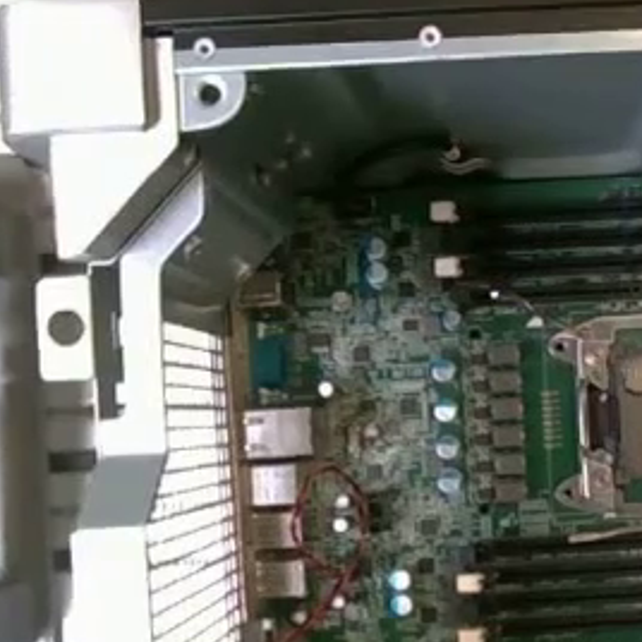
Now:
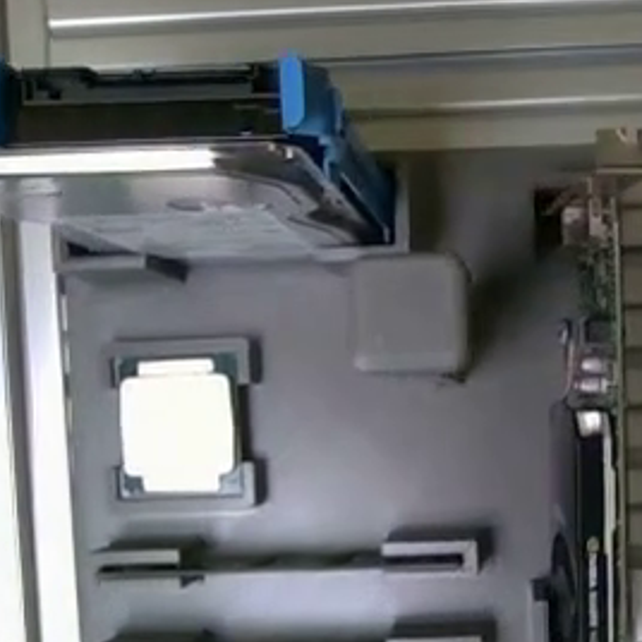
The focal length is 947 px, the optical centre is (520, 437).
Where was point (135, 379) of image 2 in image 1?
out of view
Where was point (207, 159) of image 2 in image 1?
out of view
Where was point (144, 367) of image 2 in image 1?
out of view
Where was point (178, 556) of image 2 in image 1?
out of view
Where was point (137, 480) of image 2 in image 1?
out of view
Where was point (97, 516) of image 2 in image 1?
out of view
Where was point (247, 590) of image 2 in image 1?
out of view
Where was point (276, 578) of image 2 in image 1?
out of view
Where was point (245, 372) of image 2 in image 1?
out of view
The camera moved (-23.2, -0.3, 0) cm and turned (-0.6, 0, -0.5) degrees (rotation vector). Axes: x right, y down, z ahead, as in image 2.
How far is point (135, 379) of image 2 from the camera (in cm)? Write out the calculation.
Same point in image 1: out of view, so can't triangulate
Estimated depth ~ 35.3 cm
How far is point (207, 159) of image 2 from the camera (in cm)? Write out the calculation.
Same point in image 1: out of view, so can't triangulate
Estimated depth ~ 22.1 cm
